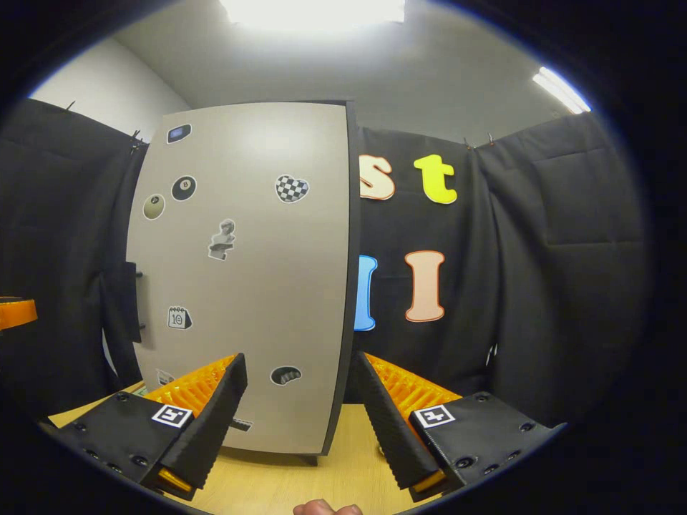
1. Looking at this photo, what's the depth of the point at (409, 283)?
Approx. 877 mm.
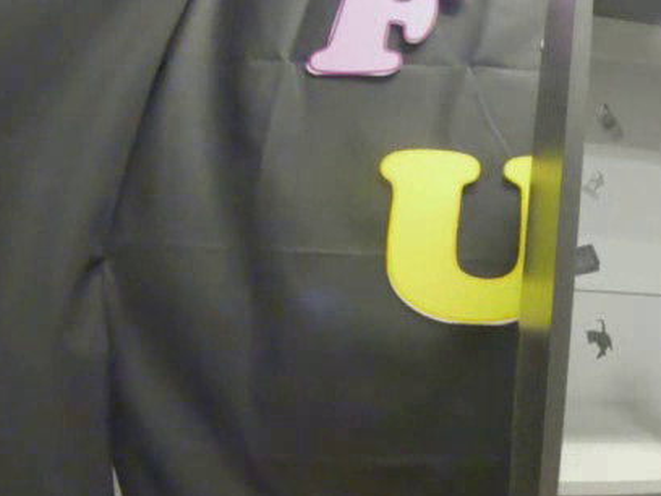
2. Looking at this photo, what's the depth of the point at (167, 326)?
Approx. 929 mm.
